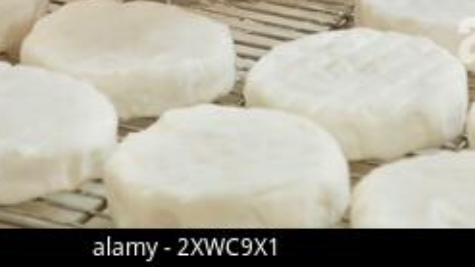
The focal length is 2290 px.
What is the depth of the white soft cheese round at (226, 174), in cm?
105.1
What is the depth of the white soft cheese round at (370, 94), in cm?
115.2
